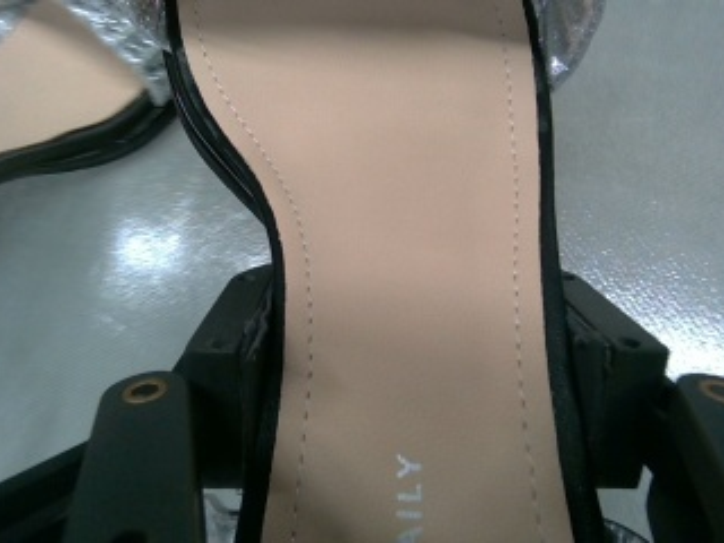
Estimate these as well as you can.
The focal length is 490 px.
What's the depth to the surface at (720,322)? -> Around 0.113 meters
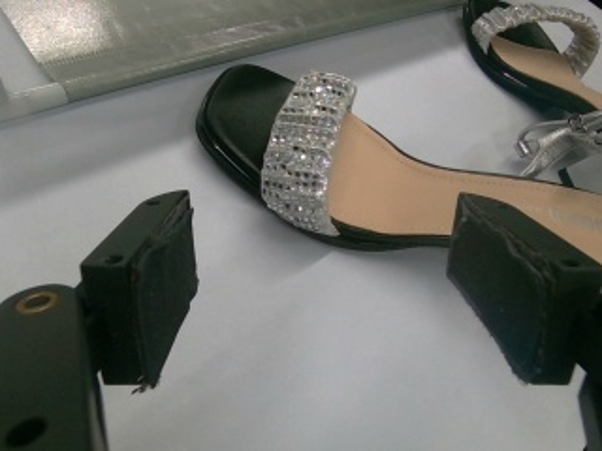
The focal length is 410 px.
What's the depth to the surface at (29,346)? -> Around 0.060 meters
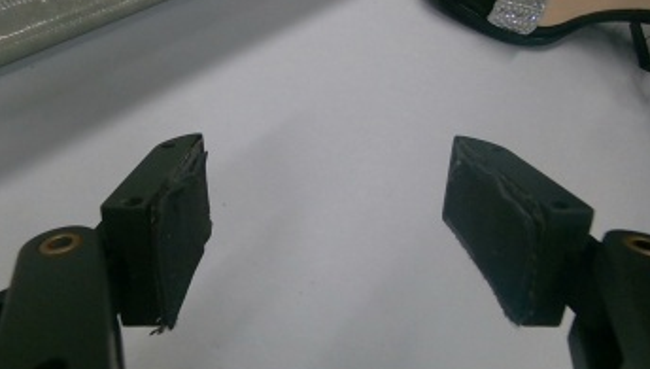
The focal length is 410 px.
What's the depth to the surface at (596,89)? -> Around 0.289 meters
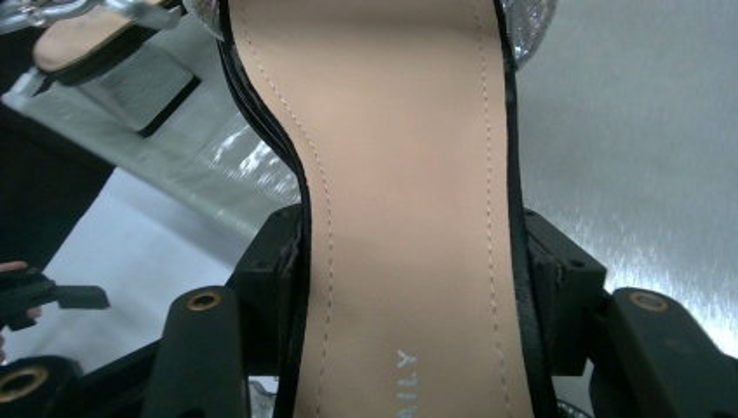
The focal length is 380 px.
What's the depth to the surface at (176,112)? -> Around 0.222 meters
